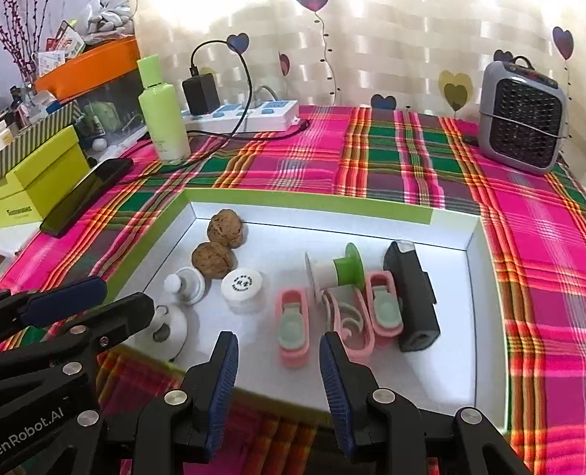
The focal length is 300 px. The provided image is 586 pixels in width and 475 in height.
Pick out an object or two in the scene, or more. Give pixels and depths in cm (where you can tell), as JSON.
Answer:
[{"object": "grey mini heater", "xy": [520, 118]}, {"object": "white cap", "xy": [244, 286], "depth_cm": 17.6}, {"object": "green-and-white spool", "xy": [339, 271], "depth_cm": 17.2}]

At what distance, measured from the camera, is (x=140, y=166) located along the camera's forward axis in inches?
15.20

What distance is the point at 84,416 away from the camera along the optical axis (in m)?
0.055

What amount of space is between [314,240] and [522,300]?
0.166 m

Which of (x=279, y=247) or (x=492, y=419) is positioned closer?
(x=492, y=419)

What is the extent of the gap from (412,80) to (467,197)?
0.975ft

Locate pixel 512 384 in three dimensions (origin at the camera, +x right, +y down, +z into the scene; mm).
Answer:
(131, 81, 123)

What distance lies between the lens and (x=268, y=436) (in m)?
0.126

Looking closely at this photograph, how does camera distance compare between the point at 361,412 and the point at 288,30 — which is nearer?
the point at 361,412

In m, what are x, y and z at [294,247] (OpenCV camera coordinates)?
(0.001, 0.008, 0.222)

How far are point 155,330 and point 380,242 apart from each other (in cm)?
16.6

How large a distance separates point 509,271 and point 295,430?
0.618 ft

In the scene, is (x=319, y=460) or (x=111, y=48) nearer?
(x=319, y=460)

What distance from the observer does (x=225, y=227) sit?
0.690 feet

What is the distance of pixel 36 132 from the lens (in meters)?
0.317

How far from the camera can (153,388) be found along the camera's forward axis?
0.485 feet

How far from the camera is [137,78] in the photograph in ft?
1.603

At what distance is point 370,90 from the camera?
0.454 m
